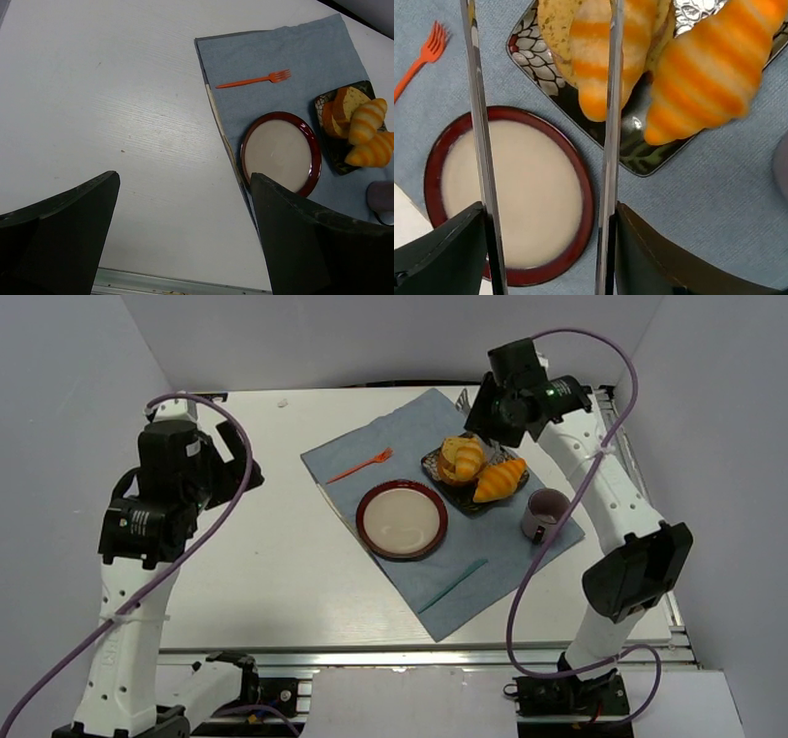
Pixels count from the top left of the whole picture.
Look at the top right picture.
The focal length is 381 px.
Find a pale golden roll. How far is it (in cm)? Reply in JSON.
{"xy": [591, 38], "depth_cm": 28.0}
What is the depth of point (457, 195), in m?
0.445
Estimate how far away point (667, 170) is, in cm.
37.0
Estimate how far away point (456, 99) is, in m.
0.421
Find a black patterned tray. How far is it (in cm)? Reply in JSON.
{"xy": [644, 160], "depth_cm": 36.0}
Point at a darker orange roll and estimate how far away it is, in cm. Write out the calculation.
Pixel: (710, 59)
Opposite edges: (668, 43), (761, 78)
Size in the image = sqrt((761 - 668)**2 + (78 - 43)**2) = 99 px
Real size ~ 7.6 cm
Depth = focal length * real size / size in the image = 381 * 7.6 / 99 = 29.2 cm
